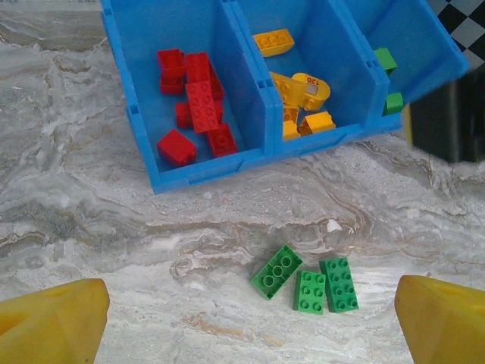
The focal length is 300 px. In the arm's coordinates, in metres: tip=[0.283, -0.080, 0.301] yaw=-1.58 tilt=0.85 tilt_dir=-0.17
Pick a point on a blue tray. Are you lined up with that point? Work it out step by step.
Blue tray: at (258, 98)
Going straight down, the gripper lands at: (209, 303)
Offset right in the picture ≈ 0.041 m
Offset up in the picture ≈ 0.219 m
Picture right, in the arm's axes = (cos(yaw), sin(yaw)) = (cos(-1.58), sin(-1.58)) = (-0.009, -1.000)
Picture up, in the arm's axes = (-sin(yaw), cos(yaw)) = (1.000, -0.009)
Move = offset right × picture right + offset up × picture up = 0.041 × (-0.009, -1.000) + 0.219 × (1.000, -0.009) = (0.219, -0.043) m
Goal = tip + move = (0.283, -0.080) + (0.219, -0.043) = (0.502, -0.123) m
Distance to move = √(0.219² + (-0.043)²) = 0.223 m
Lined up (within 0.02 m)? 0.223 ≥ 0.02, so no
